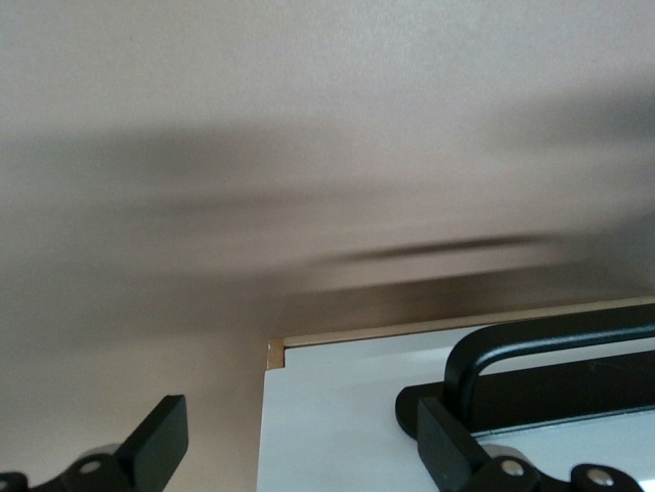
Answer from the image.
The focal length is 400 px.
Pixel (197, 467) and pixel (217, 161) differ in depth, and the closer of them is pixel (217, 161).
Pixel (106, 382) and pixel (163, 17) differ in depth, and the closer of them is pixel (163, 17).
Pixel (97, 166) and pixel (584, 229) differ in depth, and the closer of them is pixel (97, 166).
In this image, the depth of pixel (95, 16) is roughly 21.3 cm.
